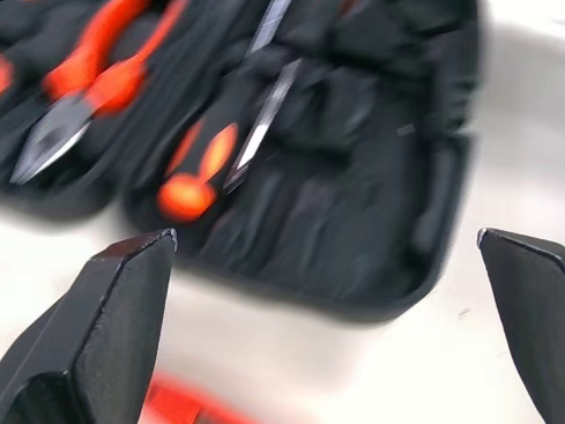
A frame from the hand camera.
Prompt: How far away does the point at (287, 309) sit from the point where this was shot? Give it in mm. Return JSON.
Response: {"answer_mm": 187}

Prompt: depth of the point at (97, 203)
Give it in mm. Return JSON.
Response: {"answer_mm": 196}

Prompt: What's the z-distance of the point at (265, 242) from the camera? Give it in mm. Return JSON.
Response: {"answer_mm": 188}

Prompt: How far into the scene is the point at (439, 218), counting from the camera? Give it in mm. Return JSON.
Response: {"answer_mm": 195}

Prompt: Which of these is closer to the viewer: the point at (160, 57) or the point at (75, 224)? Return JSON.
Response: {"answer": "point at (75, 224)"}

